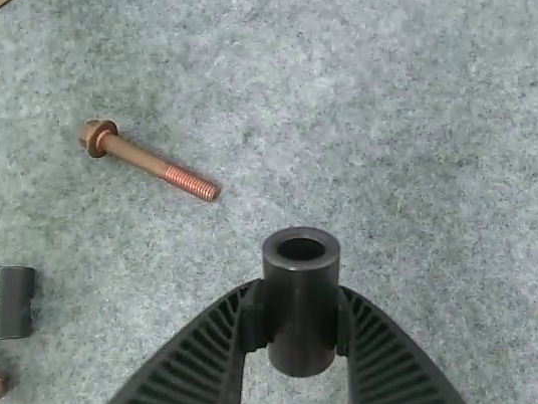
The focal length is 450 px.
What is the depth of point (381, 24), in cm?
24.3
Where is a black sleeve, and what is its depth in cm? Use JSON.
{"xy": [300, 283], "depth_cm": 11.1}
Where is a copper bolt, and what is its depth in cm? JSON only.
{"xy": [147, 163], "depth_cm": 22.9}
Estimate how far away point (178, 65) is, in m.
0.248
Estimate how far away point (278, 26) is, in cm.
24.7
